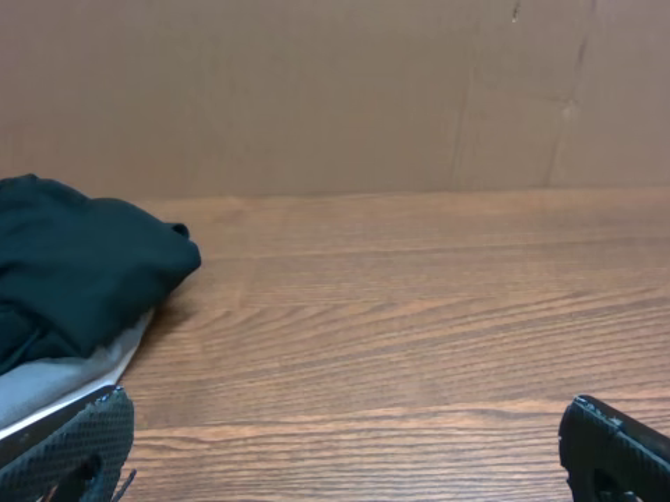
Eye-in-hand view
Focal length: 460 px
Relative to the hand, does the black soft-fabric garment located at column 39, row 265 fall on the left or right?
left
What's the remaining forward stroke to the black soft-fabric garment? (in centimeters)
17.1
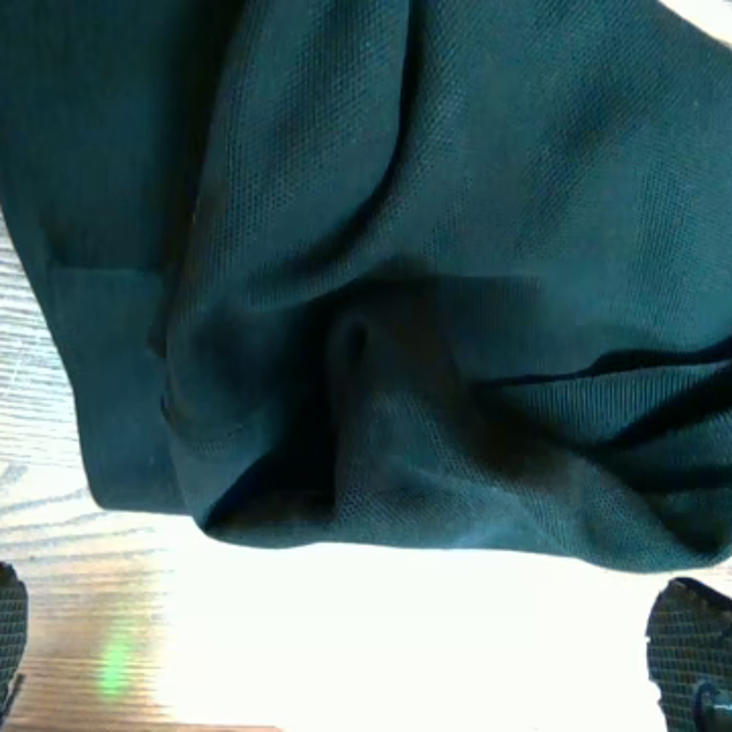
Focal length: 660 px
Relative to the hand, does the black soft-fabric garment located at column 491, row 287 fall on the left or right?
right
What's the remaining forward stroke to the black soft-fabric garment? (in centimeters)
6.8
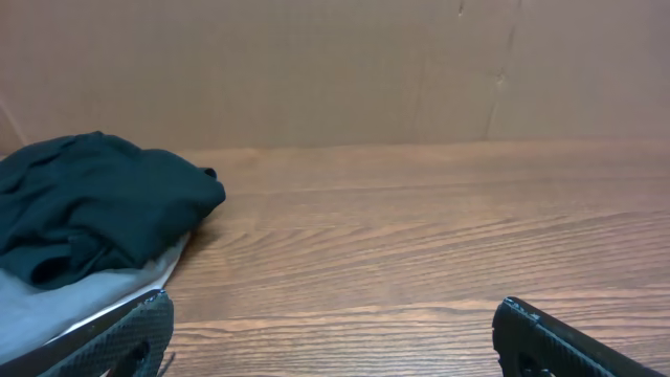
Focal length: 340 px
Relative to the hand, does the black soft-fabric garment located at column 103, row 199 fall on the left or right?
left
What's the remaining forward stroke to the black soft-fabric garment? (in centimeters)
17.2
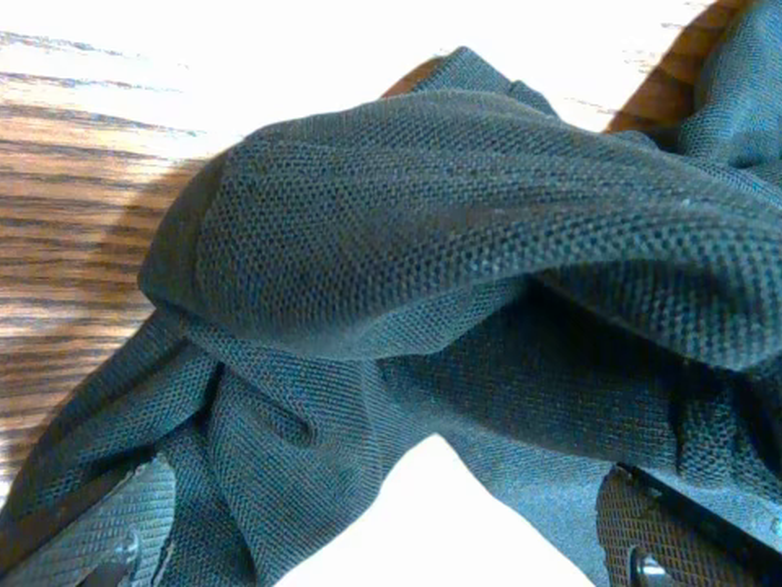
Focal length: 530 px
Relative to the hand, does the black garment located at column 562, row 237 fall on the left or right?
right
